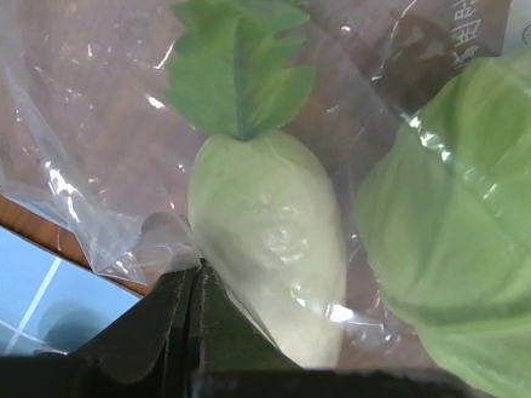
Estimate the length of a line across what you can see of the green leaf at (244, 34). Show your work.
True size ≈ 3.4 cm
Edge pixels: (186, 30), (302, 38)
Apparent size = √((302 − 186)² + (38 − 30)²) = 116 px
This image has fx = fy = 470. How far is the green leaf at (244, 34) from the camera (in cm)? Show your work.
Distance from the camera = focal length × true size / apparent size = 470 × 3.4 / 116 = 13.8 cm
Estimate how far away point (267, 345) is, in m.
0.09
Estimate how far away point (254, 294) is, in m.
0.14
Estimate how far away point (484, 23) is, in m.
0.14
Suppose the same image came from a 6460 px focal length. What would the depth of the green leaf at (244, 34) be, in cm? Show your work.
Distance from the camera = focal length × true size / apparent size = 6460 × 3.4 / 116 = 189.3 cm
